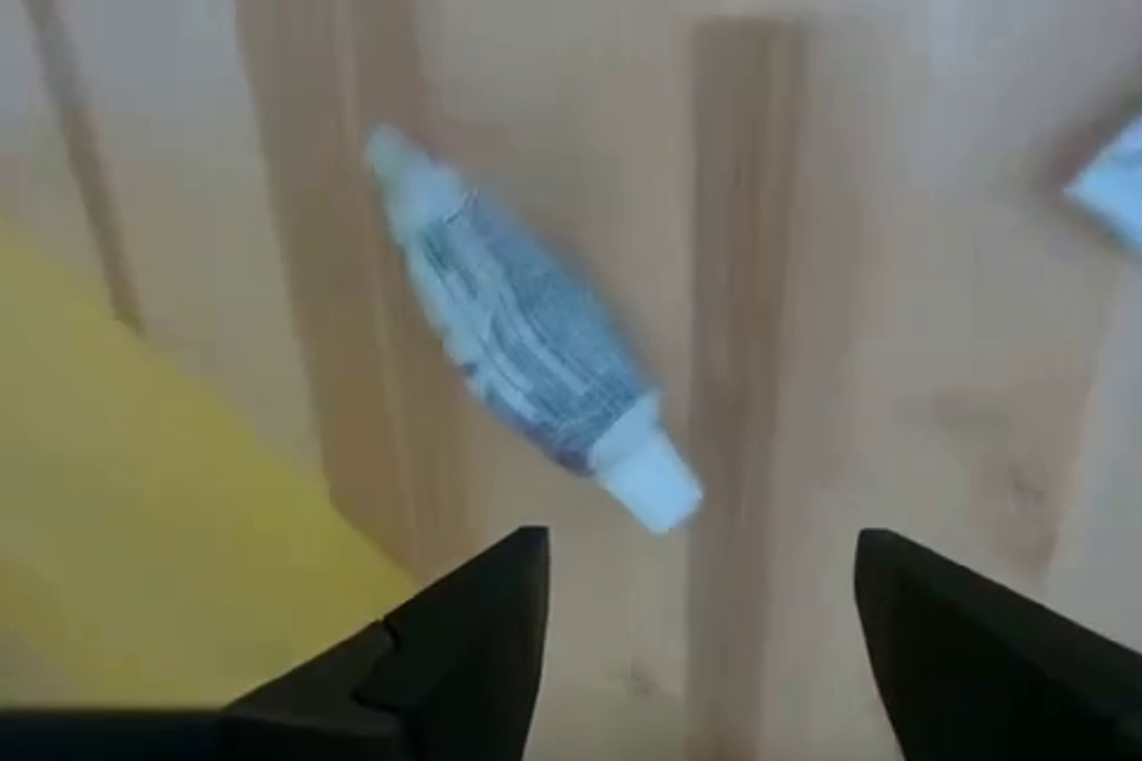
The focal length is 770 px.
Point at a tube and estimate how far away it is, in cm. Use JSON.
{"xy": [526, 331], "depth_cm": 15.5}
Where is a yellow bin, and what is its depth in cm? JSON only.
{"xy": [41, 472], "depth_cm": 19.5}
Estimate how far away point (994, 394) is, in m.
0.17
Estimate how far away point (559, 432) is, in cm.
16.1
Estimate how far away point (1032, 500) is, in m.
0.18
